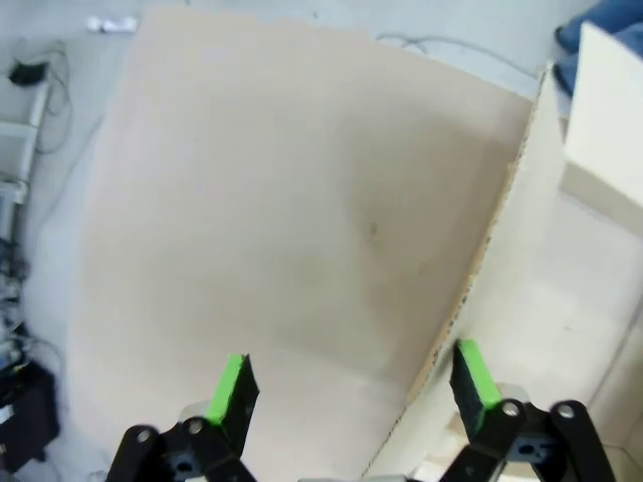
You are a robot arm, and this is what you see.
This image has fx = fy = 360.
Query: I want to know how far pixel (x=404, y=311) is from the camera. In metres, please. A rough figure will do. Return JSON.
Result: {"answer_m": 0.33}
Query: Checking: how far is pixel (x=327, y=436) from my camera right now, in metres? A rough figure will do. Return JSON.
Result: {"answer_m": 0.36}
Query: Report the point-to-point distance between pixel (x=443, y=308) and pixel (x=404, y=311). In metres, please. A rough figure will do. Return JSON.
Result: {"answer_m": 0.04}
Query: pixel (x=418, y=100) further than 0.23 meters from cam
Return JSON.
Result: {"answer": true}
